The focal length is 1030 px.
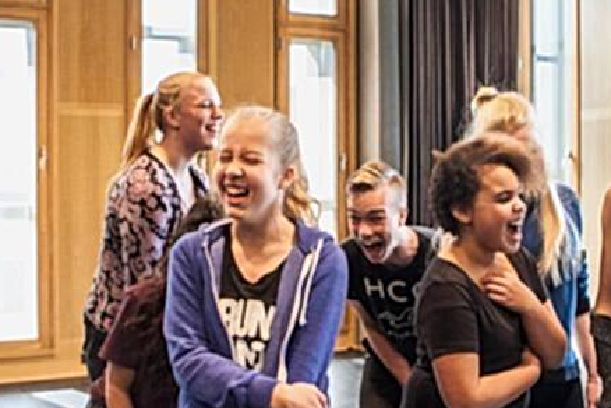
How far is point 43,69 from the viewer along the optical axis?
20.1 ft

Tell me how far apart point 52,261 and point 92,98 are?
39.9 inches

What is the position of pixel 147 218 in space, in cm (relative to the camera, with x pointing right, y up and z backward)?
(-37, -3, -239)

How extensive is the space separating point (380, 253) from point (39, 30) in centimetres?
405

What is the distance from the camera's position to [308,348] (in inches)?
68.9

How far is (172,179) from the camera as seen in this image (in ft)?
8.03

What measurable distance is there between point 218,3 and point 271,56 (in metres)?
0.49

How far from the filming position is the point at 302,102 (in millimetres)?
6961

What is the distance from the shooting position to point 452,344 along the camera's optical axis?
6.09ft

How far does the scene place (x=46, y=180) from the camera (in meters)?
6.17

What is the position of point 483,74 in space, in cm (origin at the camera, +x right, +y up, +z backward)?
(122, 89, -709)

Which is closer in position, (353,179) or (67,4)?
(353,179)

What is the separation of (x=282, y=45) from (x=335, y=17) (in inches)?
19.0

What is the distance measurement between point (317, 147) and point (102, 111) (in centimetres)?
152

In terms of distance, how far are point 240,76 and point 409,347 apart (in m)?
4.22

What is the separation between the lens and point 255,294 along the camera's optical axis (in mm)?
1786

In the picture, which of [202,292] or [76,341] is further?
[76,341]

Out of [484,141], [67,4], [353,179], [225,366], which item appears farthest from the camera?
[67,4]

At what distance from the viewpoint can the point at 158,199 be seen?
2.40 m

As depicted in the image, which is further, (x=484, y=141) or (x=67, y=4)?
(x=67, y=4)

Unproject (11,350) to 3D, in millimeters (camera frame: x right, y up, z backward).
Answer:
(-1730, -858, -6101)

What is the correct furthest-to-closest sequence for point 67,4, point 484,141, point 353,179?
1. point 67,4
2. point 353,179
3. point 484,141

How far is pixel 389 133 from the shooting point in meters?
6.98
